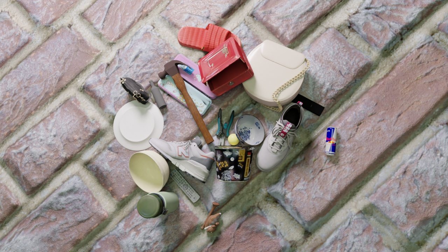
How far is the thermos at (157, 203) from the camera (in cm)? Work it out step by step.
Edge pixels: (137, 209), (178, 198)
True span across the view ~ 13.4 cm
Span in pixels = sqrt((178 - 137)**2 + (209 - 198)**2) = 42 px
Focal length ~ 320 px
Depth = focal length * true span / span in pixels = 320 * 13.4 / 42 = 102.1 cm
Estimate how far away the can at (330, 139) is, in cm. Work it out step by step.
Edge pixels: (332, 127), (329, 155)
True span across the view ~ 9.6 cm
Span in pixels = sqrt((332 - 329)**2 + (155 - 127)**2) = 28 px
Depth = focal length * true span / span in pixels = 320 * 9.6 / 28 = 109.7 cm
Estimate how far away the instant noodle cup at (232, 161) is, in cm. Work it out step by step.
Edge pixels: (215, 156), (252, 156)
True span across the view ~ 12.3 cm
Span in pixels = 252 - 215 = 37 px
Depth = focal length * true span / span in pixels = 320 * 12.3 / 37 = 106.4 cm
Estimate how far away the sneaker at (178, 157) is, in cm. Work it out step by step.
Edge pixels: (150, 138), (205, 181)
True span across the view ~ 24.0 cm
Span in pixels = sqrt((205 - 150)**2 + (181 - 138)**2) = 70 px
Depth = focal length * true span / span in pixels = 320 * 24.0 / 70 = 109.7 cm
